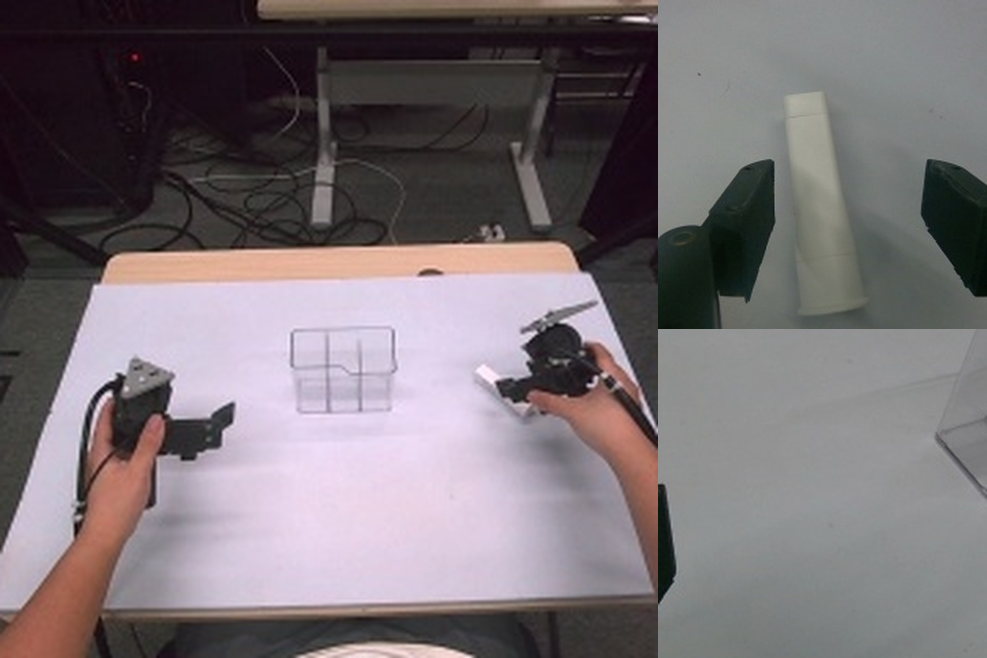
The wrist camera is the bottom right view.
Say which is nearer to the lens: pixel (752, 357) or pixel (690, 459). pixel (690, 459)
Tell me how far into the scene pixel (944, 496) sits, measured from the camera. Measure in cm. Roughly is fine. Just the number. 21
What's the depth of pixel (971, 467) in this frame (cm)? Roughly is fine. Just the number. 22
